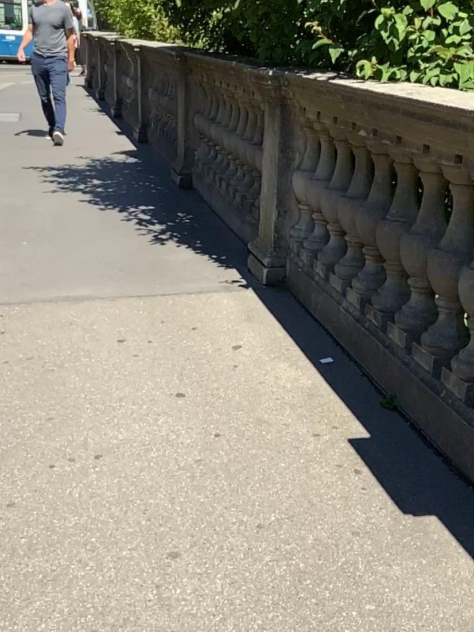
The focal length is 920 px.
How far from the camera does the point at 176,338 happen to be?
397 cm

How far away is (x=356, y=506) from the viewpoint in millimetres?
2603

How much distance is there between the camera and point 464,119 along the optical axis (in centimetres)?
251

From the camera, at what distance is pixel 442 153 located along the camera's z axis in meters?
2.84

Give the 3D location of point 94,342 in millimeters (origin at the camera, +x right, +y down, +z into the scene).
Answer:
(-604, 115, 3907)

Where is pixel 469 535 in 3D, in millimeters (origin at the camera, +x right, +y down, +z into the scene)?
(625, 593, 2418)

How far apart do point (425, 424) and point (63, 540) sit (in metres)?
1.29

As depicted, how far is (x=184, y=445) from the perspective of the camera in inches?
118

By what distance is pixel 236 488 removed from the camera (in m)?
2.71

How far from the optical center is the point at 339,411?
329 centimetres

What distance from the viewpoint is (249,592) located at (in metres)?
2.18

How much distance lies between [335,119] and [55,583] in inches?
97.2

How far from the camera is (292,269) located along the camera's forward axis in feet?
15.1

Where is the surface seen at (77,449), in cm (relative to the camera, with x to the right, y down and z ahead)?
(-52, 43, 295)
